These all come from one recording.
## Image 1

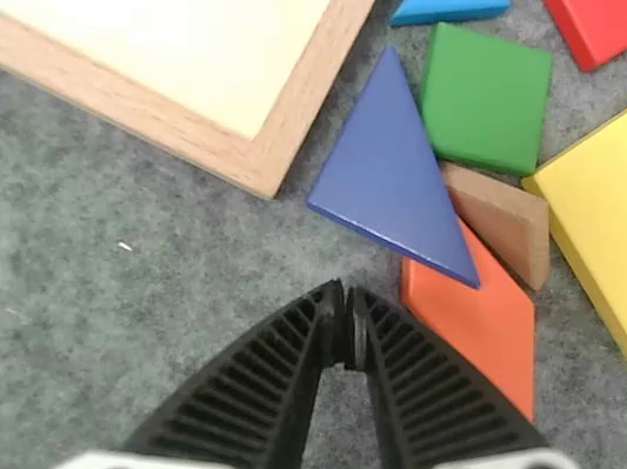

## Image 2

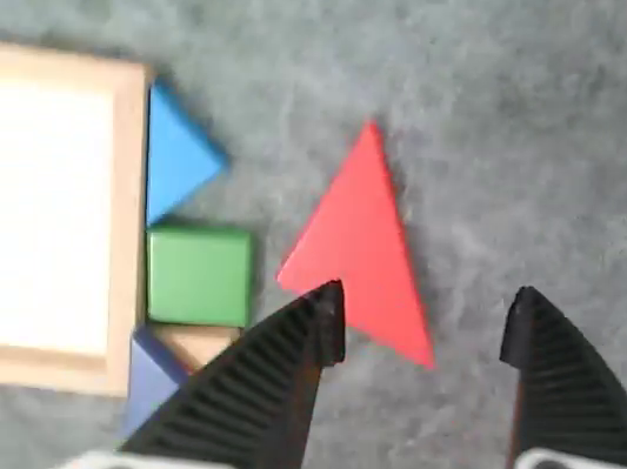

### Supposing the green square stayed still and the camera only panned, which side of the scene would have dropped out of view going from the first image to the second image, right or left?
left

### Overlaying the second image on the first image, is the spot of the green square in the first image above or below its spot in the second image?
above

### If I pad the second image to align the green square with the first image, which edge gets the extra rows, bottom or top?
bottom

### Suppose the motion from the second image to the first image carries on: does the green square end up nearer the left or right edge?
right

